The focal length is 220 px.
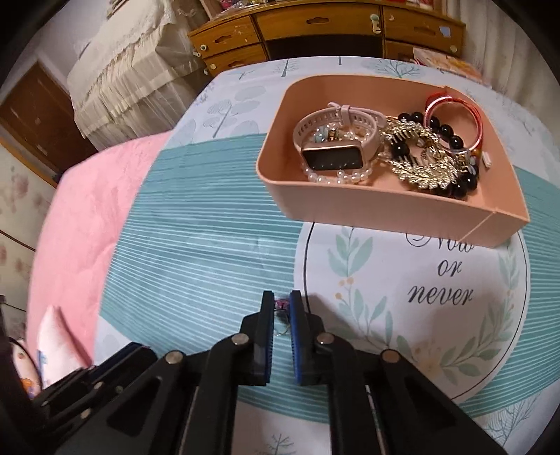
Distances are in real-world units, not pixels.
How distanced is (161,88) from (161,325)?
4.076 ft

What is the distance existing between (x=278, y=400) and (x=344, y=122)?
8.24 inches

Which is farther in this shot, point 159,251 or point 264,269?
point 159,251

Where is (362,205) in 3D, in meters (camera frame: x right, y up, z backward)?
(0.045, 0.020, -0.113)

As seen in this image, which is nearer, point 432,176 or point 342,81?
point 432,176

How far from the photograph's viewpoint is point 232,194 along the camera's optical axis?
0.179 metres

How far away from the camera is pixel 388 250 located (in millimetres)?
128

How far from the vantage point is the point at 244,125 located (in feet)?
0.697

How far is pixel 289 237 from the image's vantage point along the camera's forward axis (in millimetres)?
150

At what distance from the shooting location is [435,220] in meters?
0.103

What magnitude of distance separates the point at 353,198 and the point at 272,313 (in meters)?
0.073

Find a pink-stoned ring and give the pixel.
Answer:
(281,305)

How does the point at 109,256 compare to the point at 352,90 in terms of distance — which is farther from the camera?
the point at 109,256

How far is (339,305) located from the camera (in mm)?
125

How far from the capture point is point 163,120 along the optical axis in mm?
1068

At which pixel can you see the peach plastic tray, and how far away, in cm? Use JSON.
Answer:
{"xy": [368, 207], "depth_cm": 11.2}

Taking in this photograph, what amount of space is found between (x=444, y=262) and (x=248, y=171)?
17.4cm

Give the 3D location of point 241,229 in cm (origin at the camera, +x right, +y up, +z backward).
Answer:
(-3.1, 0.9, -16.3)

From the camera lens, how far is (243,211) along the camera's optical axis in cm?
16.9
